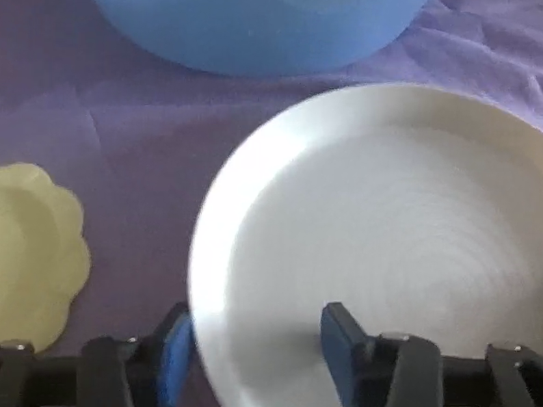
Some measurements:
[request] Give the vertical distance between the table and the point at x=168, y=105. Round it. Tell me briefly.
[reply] Relative to the table, the height of the point at x=168, y=105 is 0 centimeters.
